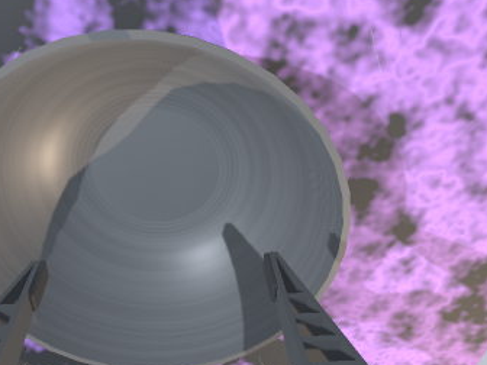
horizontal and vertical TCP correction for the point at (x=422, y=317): 0.165 m right, then 0.130 m down
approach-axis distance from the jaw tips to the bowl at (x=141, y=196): 0.091 m
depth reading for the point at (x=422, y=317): 0.288 m
